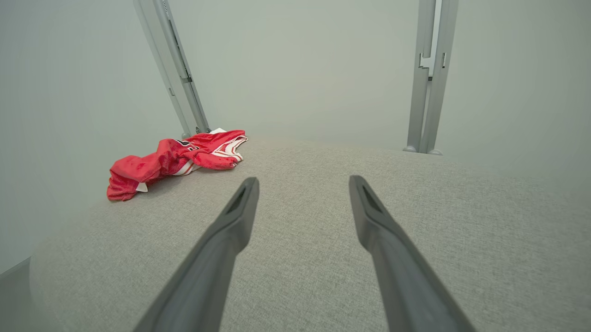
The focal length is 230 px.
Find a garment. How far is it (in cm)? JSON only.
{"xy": [191, 150], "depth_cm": 48.2}
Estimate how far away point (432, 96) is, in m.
0.598
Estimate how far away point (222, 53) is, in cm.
92.4
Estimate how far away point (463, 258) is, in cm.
21.0
